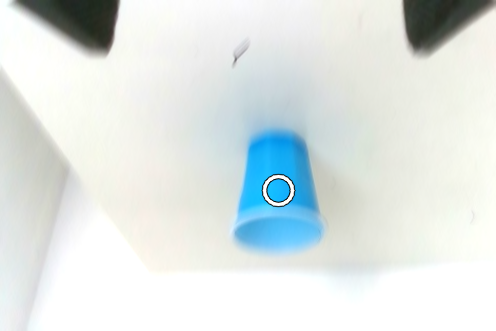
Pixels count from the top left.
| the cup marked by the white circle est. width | 5.8cm |
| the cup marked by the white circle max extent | 9.5cm |
